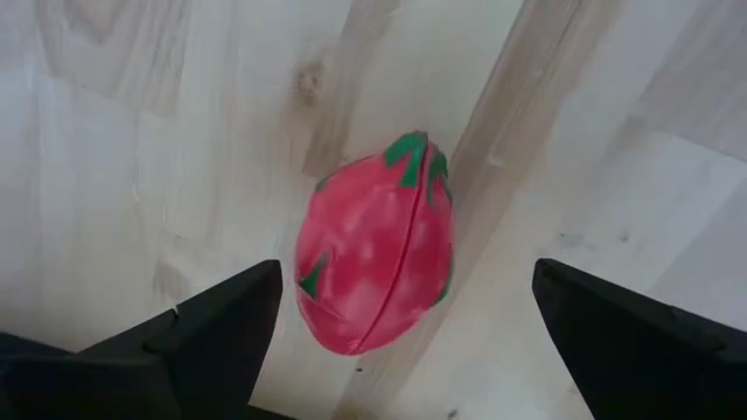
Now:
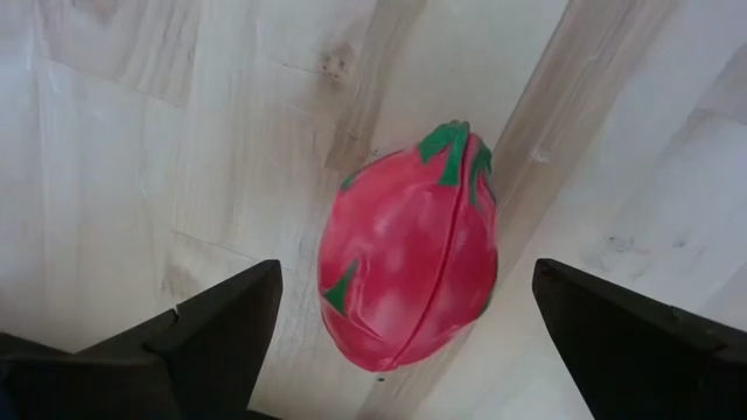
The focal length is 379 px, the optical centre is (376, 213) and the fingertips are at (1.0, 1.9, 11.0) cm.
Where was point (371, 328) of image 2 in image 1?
[341, 313]
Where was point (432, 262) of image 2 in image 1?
[393, 255]
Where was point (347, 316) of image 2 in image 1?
[320, 303]
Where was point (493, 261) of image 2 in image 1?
[448, 253]
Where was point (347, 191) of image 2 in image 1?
[320, 194]
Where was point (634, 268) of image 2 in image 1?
[585, 261]
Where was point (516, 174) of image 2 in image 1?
[475, 176]
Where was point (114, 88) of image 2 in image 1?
[109, 103]
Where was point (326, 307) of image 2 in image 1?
[301, 295]
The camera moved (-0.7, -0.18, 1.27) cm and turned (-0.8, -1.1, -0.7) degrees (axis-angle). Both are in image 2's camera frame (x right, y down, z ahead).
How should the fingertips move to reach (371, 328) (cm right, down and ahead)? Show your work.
Match in image 1: (341, 313)
Lens distortion: small
Without the rotation = (341, 313) rotated by (0.8, 1.1, 0.7) degrees = (347, 307)
Shift in x = 347 - 371 = -24 px
Pixels from centre = 347 - 376 = -29 px
Depth = (focal length * move right - pixels from centre * move ahead) / shift = (379 * (-0.7) - (-29) * 1.27) / (-24) = (-265.3 - (-36.83)) / (-24) = -228.47 / (-24) = 9.5 cm
Right of the camera = (x - centre x) * depth / focal length = (371 - 376) * 9.5 / 379 = -0.1 cm
Down from the camera = (y - centre y) * depth / focal length = (328 - 213) * 9.5 / 379 = 2.9 cm
Offset = (right, down, depth) - fingertips = (-0.1, 2.9, 9.5) - (1.0, 1.9, 11.0) = (-1.1, 1.0, -1.5) cm
Is that point where the fingertips would close? yes
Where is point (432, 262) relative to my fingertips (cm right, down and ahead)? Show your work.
Match in image 1: (393, 255)
Lens distortion: small
Without the rotation = (393, 255) rotated by (0.8, 1.1, 0.7) degrees = (400, 250)
Shift in x = 400 - 432 = -32 px
Pixels from centre = 400 - 376 = 24 px
Depth = (focal length * move right - pixels from centre * move ahead) / shift = (379 * (-0.7) - 24 * 1.27) / (-32) = (-265.3 - 30.48) / (-32) = -295.78 / (-32) = 9.2 cm
Right of the camera = (x - centre x) * depth / focal length = (432 - 376) * 9.2 / 379 = 1.4 cm
Down from the camera = (y - centre y) * depth / focal length = (262 - 213) * 9.2 / 379 = 1.2 cm
Offset = (right, down, depth) - fingertips = (1.4, 1.2, 9.2) - (1.0, 1.9, 11.0) = (0.4, -0.7, -1.8) cm
Is that point where the fingertips would close? maybe
